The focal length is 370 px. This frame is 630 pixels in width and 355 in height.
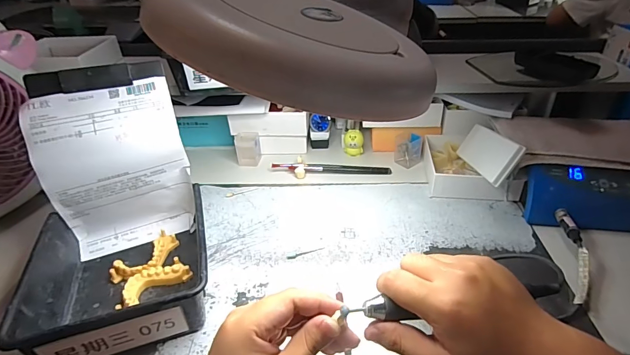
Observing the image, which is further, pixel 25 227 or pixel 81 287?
pixel 25 227

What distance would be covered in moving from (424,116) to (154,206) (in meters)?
0.430

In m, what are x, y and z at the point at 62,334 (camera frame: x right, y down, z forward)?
(-0.210, 0.130, 0.331)

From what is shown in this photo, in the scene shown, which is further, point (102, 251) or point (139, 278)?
point (102, 251)

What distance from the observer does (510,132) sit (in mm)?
511

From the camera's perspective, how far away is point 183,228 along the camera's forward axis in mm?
495

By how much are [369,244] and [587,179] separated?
29.6 cm

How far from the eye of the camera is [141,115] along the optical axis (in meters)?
0.439

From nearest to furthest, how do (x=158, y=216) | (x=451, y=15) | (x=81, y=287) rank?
(x=81, y=287) < (x=158, y=216) < (x=451, y=15)

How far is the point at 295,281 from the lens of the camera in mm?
426

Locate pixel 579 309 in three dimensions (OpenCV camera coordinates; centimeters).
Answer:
(27.4, 13.5, 36.9)

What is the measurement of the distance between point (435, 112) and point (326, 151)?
0.667 ft

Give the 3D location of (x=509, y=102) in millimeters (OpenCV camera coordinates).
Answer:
(318, -122, 571)

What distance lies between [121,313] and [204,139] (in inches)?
16.18

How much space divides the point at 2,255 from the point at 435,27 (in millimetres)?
1477

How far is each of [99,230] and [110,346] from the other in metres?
0.175

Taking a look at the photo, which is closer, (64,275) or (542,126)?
(64,275)

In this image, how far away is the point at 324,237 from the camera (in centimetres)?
48.3

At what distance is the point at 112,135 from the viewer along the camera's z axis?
0.429 m

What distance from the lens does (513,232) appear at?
46.9cm

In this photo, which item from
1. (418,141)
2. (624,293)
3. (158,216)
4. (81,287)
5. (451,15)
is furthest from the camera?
(451,15)

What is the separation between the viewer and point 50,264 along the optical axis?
1.348 ft

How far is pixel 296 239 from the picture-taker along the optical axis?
483 millimetres
